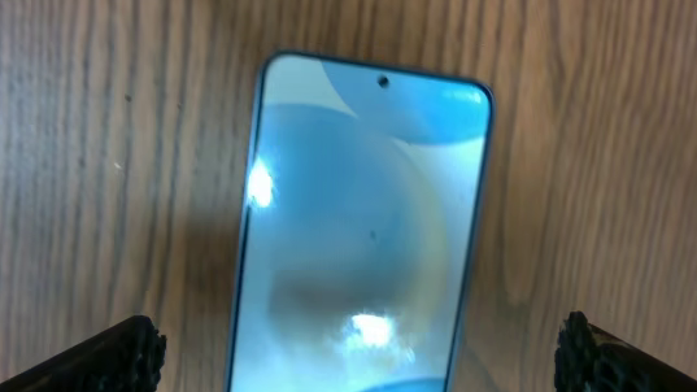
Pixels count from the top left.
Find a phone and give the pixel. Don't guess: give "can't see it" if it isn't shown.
(357, 244)
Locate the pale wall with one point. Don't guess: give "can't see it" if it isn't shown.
can't see it
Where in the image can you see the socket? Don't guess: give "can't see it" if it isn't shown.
can't see it
